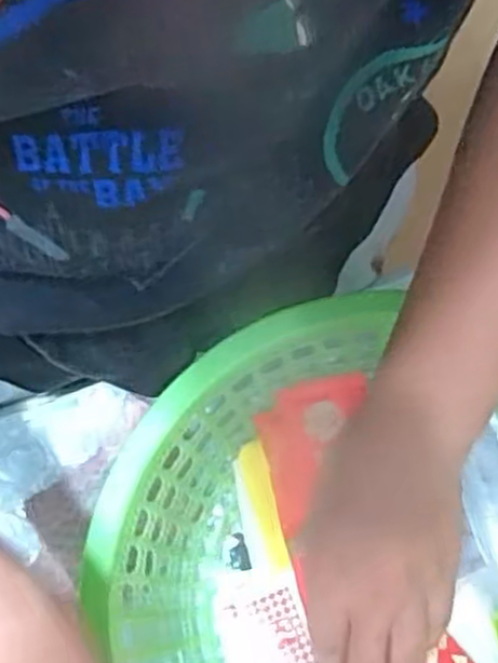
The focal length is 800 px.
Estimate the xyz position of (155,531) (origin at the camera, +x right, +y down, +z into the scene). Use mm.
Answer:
(-54, 117, 468)

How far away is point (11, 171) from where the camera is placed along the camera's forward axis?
285 millimetres

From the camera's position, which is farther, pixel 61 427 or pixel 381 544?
pixel 61 427

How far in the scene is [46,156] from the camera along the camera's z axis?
11.01 inches

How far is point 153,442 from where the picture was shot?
450mm

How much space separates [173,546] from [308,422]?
0.11 metres

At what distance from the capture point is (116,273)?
0.34 metres

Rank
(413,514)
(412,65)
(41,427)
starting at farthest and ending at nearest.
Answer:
(41,427) > (413,514) > (412,65)

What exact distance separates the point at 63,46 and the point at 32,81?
0.050 feet

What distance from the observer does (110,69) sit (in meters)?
0.23

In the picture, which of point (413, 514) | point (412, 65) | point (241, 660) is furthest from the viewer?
point (241, 660)

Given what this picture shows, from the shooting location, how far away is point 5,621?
320mm

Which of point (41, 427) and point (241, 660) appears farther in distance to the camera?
point (41, 427)

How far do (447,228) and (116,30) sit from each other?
0.18m

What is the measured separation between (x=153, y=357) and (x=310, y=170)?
0.519 ft

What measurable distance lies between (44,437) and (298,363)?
0.20 meters

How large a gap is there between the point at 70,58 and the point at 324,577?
10.83 inches

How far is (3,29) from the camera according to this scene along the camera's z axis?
208 millimetres

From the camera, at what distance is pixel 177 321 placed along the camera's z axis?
39.6cm

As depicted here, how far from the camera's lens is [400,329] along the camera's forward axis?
0.36m

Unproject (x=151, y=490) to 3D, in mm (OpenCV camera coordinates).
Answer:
(-54, 91, 456)

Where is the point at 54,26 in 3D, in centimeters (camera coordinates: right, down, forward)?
(-5.0, -7.8, 21.3)

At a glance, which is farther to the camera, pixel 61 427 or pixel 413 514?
pixel 61 427
